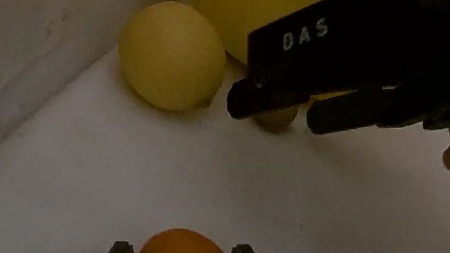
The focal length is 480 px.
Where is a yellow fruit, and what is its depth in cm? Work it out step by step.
Pixel: (171, 50)
Edges: (172, 2), (172, 111)
Size in pixels = 111 - 2 = 109 px
Physical size ~ 5.6 cm
Depth = focal length * physical size / size in pixels = 480 * 5.6 / 109 = 24.7 cm
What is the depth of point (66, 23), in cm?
21.0
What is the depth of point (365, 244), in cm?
21.1
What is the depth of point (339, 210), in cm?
22.6
